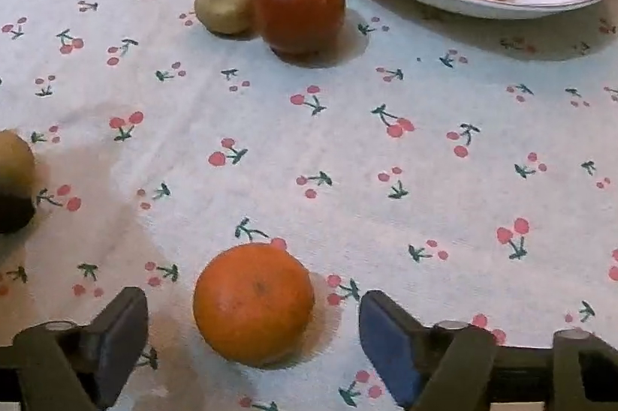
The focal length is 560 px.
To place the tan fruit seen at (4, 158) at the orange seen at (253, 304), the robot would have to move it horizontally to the right in the image.
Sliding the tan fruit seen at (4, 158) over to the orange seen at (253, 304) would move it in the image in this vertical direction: down.
